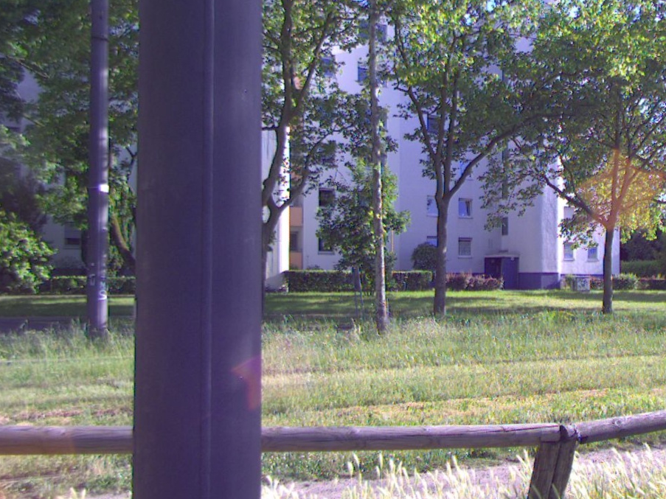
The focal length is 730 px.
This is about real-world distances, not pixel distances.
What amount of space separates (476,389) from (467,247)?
147 feet

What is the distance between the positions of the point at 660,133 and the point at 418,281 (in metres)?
18.3

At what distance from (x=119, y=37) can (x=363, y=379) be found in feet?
22.9

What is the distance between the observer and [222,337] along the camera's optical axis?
14082 millimetres

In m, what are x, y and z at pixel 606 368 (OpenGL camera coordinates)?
(3.74, -1.58, -9.46)

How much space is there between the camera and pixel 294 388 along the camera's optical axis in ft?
27.2

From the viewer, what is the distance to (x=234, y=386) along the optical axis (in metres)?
8.26

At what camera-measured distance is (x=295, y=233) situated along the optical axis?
4817 cm

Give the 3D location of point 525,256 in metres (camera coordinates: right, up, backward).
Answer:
(13.57, -0.45, -49.96)

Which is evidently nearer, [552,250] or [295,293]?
[295,293]

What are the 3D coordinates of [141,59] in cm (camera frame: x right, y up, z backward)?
(-45, 45, -193)

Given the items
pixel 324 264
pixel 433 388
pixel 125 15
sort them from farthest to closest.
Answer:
pixel 324 264
pixel 433 388
pixel 125 15

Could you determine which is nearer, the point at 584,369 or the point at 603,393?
the point at 603,393

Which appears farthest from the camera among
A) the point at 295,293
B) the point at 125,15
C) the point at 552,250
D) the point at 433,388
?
the point at 552,250

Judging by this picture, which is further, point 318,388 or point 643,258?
point 643,258

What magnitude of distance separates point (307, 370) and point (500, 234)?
4501cm

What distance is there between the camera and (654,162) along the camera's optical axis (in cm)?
3426

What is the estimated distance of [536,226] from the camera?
4981 centimetres

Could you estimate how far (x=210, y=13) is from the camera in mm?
1952

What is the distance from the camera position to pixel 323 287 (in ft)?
126

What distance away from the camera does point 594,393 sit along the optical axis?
7.72 m

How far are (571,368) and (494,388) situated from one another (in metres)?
1.51

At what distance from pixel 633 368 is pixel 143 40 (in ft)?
29.6
